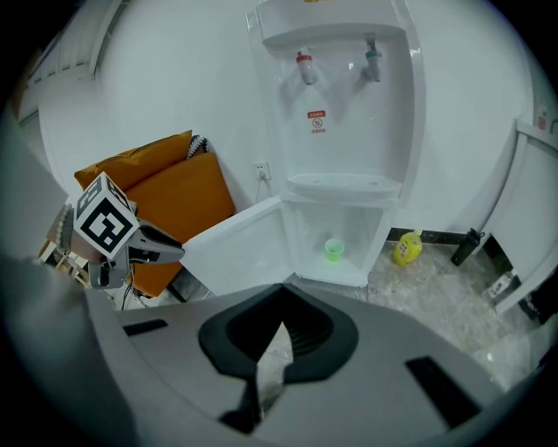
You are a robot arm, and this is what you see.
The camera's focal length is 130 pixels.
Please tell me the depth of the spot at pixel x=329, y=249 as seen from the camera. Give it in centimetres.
The depth is 51.0 centimetres.
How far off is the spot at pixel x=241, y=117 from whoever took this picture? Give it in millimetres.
Its depth is about 469 millimetres.
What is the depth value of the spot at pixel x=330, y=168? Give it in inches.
10.5 inches.
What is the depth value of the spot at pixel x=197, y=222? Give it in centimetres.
Roughly 59.5 centimetres.
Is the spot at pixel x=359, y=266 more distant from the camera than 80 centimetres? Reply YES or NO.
NO
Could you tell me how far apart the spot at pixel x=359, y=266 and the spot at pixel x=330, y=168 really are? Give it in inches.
About 16.2 inches apart.
